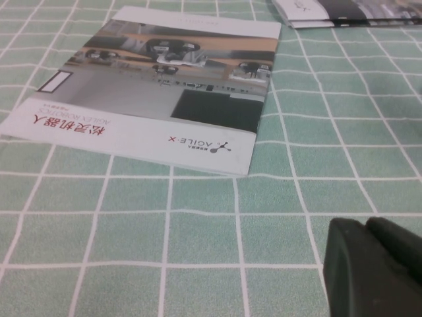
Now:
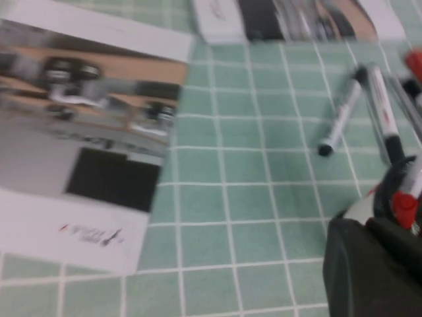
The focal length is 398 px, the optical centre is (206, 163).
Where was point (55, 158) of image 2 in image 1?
[161, 95]
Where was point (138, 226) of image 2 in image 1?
[246, 141]
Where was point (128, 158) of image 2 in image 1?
[229, 96]
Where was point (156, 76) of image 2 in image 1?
[250, 47]
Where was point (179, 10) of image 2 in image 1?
[265, 13]
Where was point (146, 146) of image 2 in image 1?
[246, 89]
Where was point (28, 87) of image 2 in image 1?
[136, 55]
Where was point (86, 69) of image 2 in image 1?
[185, 45]
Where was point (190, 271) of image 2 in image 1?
[307, 180]
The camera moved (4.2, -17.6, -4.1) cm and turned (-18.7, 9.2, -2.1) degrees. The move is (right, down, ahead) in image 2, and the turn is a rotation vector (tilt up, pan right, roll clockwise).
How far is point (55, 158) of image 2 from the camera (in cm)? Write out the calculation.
Match in image 1: (161, 95)
Lens distortion: small
With the camera's turn undone = (161, 95) rotated by (18.7, -9.2, 2.1) degrees = (90, -61)
Parallax in y = -61 − 158 = -219 px
Pixels from centre = -61 − 163 = -224 px
Depth = (focal length × move down − pixels from centre × move ahead) / parallax = (398 × (-17.6) − (-224) × (-4.1)) / (-219) = (-7004.8 − 918.4) / (-219) = -7923.2 / (-219) = 36.2 cm
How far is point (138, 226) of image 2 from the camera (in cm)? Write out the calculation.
Match in image 1: (246, 141)
Lens distortion: small
With the camera's turn undone = (246, 141) rotated by (18.7, -9.2, 2.1) degrees = (185, 4)
Parallax in y = 4 − 226 = -222 px
Pixels from centre = 4 − 163 = -159 px
Depth = (focal length × move down − pixels from centre × move ahead) / parallax = (398 × (-17.6) − (-159) × (-4.1)) / (-222) = (-7004.8 − 651.9) / (-222) = -7656.7 / (-222) = 34.5 cm
